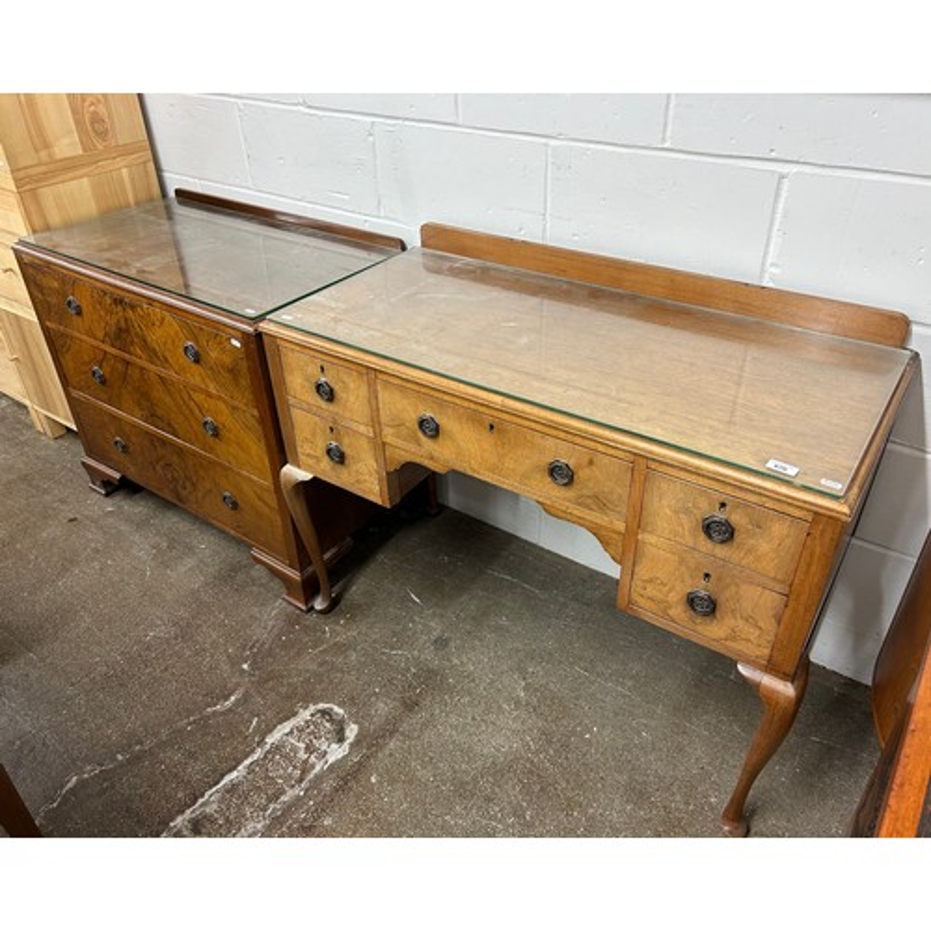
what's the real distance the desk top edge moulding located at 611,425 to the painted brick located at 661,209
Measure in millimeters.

I'd say 571 mm.

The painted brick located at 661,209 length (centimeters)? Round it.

Estimated 42 cm.

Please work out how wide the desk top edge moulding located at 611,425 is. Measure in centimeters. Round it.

Around 107 cm, I'd say.

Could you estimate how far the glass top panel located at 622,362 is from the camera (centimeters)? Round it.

It's 200 cm away.

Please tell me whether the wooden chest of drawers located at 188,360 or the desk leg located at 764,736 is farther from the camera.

The wooden chest of drawers is the more distant one.

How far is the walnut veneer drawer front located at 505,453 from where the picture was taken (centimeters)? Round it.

Roughly 198 cm from the viewpoint.

